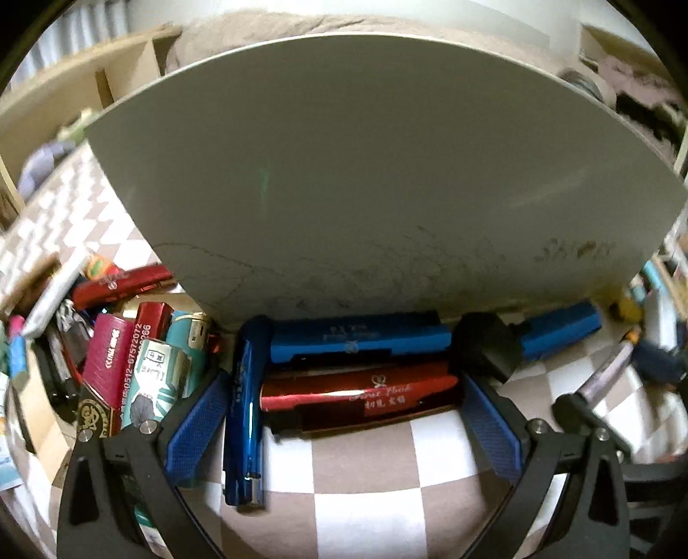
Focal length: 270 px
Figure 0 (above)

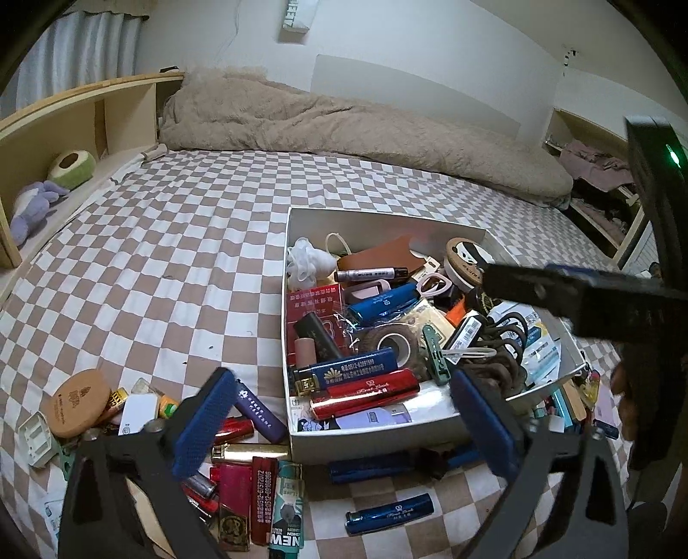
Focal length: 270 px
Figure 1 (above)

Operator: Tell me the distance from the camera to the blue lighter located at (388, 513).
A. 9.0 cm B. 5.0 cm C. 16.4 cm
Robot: C
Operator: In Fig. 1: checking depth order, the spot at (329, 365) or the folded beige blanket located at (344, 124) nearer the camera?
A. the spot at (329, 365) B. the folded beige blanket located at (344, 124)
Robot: A
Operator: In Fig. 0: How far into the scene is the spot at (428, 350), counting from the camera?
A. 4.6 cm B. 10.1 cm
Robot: B
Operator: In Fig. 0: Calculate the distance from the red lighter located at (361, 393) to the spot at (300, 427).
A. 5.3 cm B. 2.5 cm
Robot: B
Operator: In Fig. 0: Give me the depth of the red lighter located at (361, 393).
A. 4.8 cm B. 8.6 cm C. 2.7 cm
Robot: B
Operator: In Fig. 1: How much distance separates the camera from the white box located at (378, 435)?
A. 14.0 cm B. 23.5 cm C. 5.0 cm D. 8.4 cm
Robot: A
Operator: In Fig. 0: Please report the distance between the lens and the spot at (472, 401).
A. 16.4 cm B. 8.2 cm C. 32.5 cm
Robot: B
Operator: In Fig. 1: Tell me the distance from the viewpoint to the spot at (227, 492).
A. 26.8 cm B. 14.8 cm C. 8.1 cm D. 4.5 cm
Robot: B
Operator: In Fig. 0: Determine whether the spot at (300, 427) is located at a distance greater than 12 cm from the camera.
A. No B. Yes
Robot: A
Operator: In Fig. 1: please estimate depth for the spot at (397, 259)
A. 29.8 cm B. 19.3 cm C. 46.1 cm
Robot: A
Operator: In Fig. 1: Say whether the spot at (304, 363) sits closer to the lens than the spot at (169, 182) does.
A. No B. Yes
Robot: B
